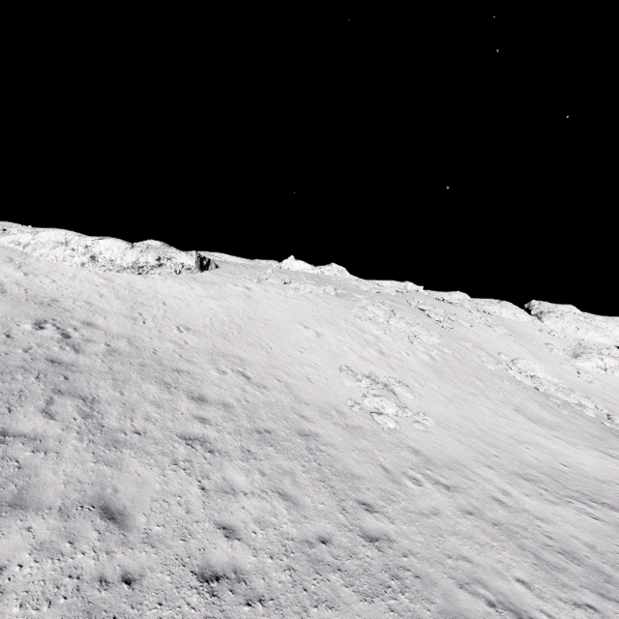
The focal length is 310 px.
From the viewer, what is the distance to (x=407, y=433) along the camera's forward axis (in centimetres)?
1390

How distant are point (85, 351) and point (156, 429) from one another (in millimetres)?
5432

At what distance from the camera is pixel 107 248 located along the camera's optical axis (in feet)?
75.7

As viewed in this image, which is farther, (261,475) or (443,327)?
(443,327)

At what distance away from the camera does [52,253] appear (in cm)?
2298

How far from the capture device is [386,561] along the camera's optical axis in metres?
7.41

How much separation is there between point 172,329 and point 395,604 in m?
14.8

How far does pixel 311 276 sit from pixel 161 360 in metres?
27.6

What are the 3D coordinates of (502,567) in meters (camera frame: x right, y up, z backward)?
(5.09, -6.81, -8.17)

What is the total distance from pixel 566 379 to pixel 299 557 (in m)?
38.2

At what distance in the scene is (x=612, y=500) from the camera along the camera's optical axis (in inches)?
522

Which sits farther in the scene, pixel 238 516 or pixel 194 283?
pixel 194 283

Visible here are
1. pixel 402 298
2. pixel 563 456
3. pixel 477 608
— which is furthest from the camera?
pixel 402 298

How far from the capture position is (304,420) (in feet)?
40.7

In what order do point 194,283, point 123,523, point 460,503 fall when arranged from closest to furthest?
1. point 123,523
2. point 460,503
3. point 194,283

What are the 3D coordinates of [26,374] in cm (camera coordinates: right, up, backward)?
(-888, -205, -972)

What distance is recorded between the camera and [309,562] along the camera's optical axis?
6.80 m

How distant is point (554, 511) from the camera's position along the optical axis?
1145cm

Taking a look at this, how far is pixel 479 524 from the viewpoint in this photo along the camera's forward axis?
31.6ft

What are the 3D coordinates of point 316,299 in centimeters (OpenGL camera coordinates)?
(68, 95, -2881)

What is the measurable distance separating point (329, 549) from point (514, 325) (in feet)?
173

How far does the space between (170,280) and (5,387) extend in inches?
668

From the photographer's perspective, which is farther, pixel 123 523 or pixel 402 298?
pixel 402 298
